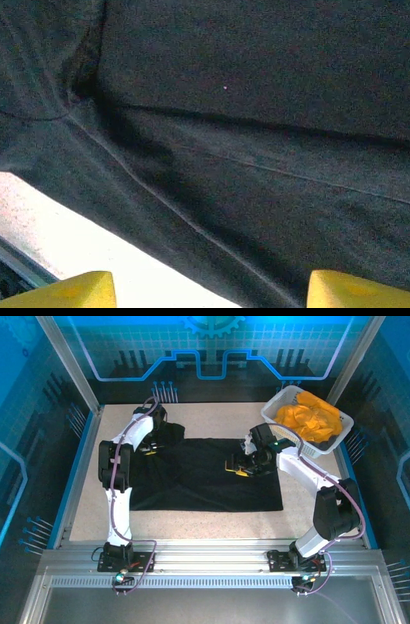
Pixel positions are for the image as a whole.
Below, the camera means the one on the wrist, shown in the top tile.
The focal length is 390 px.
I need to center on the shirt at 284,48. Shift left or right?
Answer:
right
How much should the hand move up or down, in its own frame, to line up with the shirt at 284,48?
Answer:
up 2.6 centimeters
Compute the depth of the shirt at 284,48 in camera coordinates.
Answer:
20.4 centimeters
